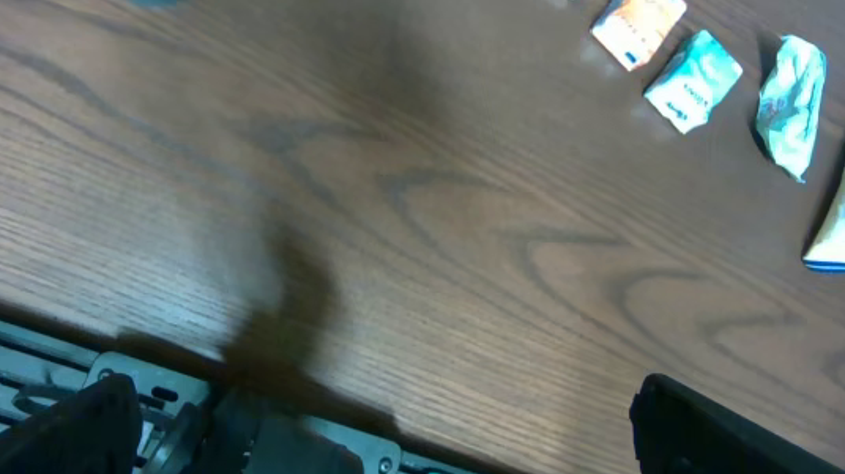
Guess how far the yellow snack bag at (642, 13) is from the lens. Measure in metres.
The distance between the lens and the yellow snack bag at (642, 13) is 0.424 metres.
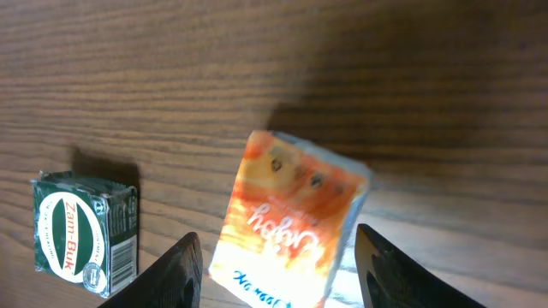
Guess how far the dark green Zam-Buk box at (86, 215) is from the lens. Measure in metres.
The distance between the lens and the dark green Zam-Buk box at (86, 215) is 0.160 metres.
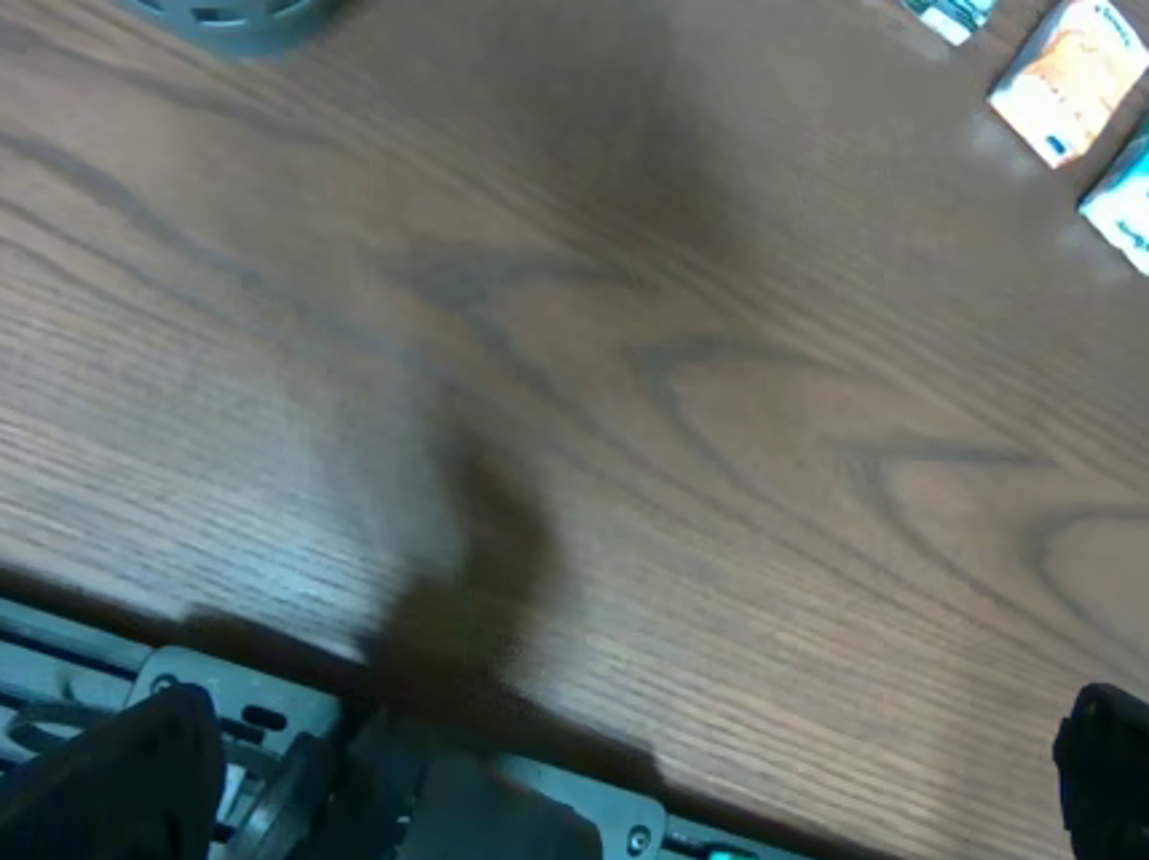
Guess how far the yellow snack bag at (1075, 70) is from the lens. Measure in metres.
The distance between the lens and the yellow snack bag at (1075, 70) is 0.424 metres.
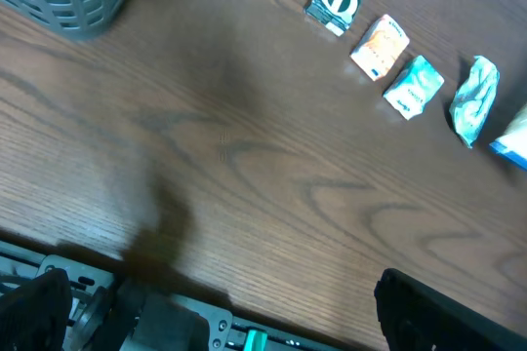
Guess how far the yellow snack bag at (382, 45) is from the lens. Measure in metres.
The distance between the lens and the yellow snack bag at (382, 45) is 0.424 metres.
